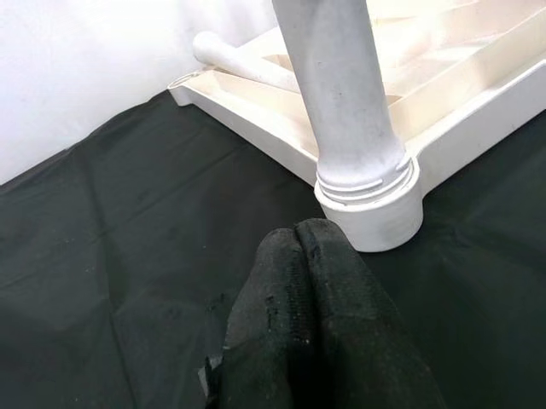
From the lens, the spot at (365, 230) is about 17.3 centimetres away.
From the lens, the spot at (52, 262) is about 31.8 centimetres away.
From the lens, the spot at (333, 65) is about 13.2 centimetres away.
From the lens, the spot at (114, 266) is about 27.6 centimetres away.
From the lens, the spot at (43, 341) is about 23.7 centimetres away.
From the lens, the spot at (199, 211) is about 28.6 centimetres away.
